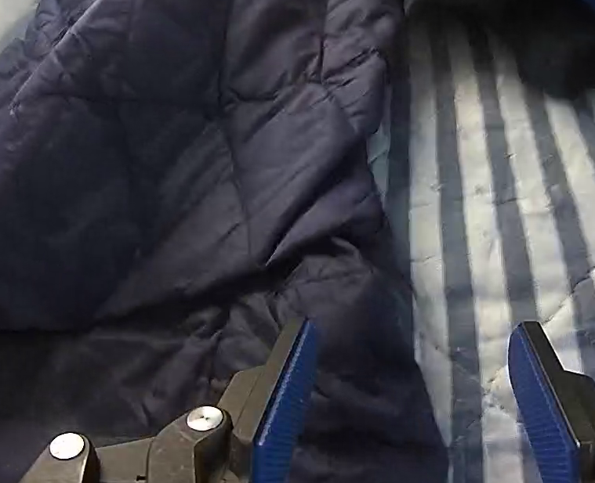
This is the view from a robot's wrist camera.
From this vantage point, how far off is the spot at [219, 343]?
17.5 cm
How much further away from here is the spot at [197, 145] than the spot at [503, 436]?
9.7 cm
I want to know how far the spot at [503, 436] is from the spot at [197, 145].
18.2 cm
